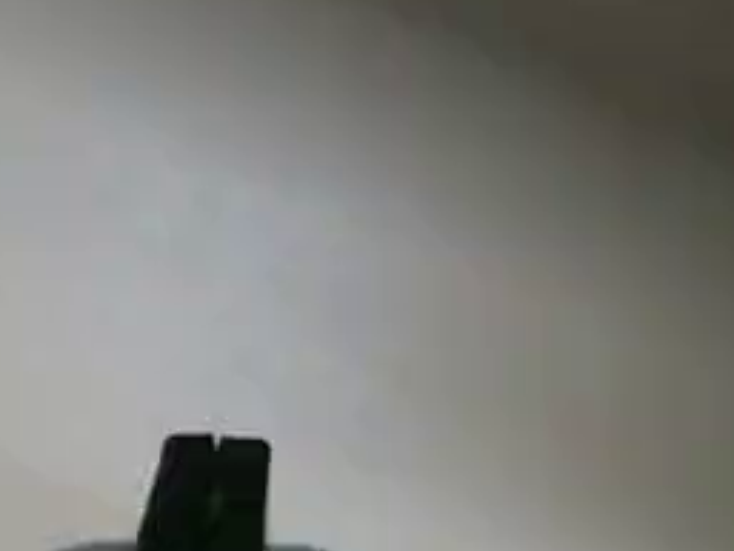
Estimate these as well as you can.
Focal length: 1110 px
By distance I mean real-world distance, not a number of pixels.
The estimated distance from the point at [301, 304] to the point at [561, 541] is 15 cm.
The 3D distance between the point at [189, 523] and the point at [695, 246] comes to 34 cm.
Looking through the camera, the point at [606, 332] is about 44 cm away.
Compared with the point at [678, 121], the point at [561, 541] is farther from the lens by 6 cm.
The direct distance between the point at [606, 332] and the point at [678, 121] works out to 9 cm.
